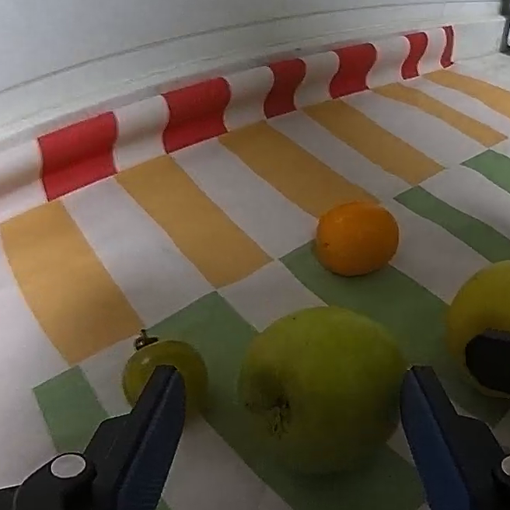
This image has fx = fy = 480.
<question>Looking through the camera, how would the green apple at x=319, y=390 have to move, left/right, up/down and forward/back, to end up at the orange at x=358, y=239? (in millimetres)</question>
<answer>20 right, 40 up, 79 forward</answer>
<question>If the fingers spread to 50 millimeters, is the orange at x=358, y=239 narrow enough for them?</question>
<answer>yep</answer>
